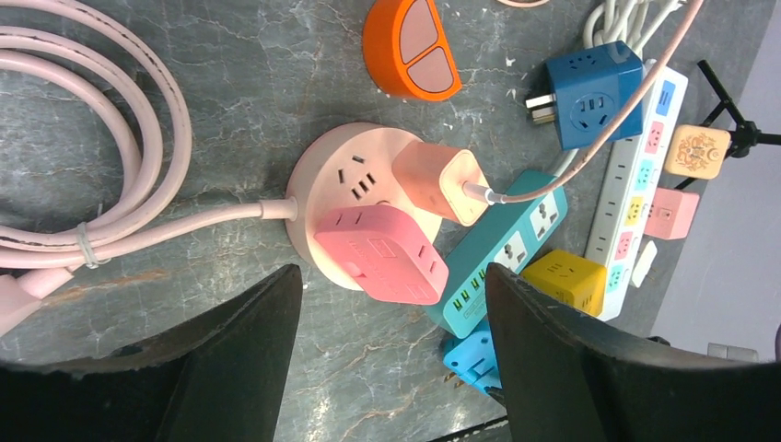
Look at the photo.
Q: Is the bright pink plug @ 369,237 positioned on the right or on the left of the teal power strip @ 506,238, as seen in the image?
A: Left
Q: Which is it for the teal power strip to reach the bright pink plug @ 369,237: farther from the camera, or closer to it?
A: Closer
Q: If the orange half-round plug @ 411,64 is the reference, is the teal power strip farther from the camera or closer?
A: Farther
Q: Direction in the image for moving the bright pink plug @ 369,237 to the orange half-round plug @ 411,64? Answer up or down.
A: Up
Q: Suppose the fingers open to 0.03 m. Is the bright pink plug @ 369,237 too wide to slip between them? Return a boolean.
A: True
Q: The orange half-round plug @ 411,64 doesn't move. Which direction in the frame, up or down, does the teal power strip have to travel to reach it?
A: Up
